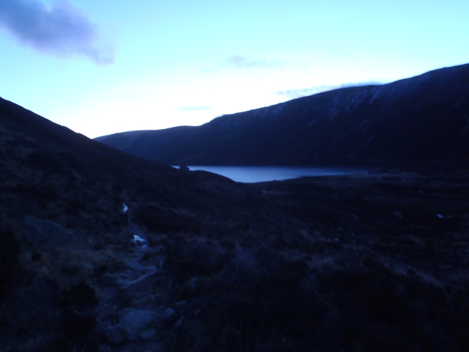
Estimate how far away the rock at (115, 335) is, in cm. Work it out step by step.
Endpoints: (110, 324), (117, 344)
Physical span ≈ 19.9 cm
Apparent span = √((117 − 110)² + (344 − 324)²) = 21 px
Focal length ≈ 380 px
Depth = focal length × physical span / apparent span = 380 × 19.9 / 21 = 360.1 cm
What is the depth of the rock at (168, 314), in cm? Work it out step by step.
Endpoints: (162, 318), (173, 309)
Physical span ≈ 15.3 cm
Apparent span = √((173 − 162)² + (318 − 309)²) = 14 px
Depth = focal length × physical span / apparent span = 380 × 15.3 / 14 = 415.3 cm
